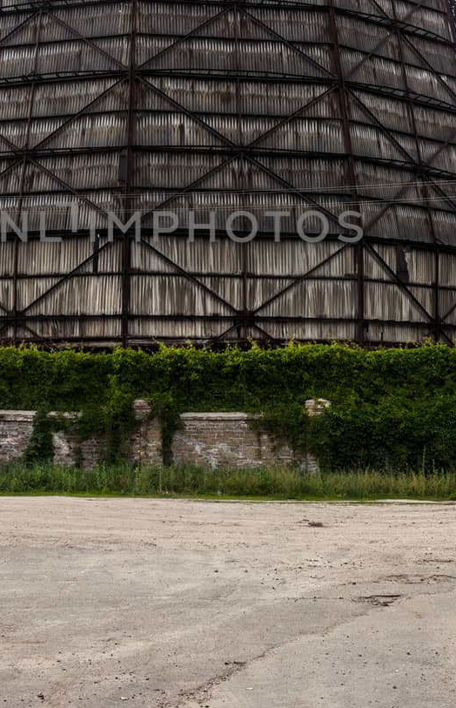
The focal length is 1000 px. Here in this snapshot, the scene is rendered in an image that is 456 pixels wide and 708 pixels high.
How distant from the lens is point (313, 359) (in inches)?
919

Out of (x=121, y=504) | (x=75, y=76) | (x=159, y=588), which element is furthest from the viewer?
(x=75, y=76)

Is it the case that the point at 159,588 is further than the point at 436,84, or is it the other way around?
the point at 436,84

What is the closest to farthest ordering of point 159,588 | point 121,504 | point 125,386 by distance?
point 159,588
point 121,504
point 125,386

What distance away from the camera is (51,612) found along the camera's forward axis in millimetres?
8358

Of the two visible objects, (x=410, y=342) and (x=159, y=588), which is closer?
(x=159, y=588)

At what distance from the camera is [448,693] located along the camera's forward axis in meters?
6.45

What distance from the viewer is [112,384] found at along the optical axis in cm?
2323

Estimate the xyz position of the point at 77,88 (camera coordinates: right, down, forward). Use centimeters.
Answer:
(-424, -749, 2753)

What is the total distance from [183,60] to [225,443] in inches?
442

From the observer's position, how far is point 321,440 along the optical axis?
23.0 metres

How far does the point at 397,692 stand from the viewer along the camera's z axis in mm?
6418

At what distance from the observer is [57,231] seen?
26748 mm

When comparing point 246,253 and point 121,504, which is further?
point 246,253

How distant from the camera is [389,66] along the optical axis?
30088 mm

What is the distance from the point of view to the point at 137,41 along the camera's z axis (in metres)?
27.4

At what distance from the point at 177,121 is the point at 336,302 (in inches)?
260

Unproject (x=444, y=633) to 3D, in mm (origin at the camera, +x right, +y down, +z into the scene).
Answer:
(1605, 2062, 7984)

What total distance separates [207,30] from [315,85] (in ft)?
11.4

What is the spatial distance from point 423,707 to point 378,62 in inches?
1032

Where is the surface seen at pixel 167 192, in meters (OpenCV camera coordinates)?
(-1.62, -4.34, 26.74)

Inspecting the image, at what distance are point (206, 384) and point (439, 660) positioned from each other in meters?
16.4

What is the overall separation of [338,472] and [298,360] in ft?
8.84
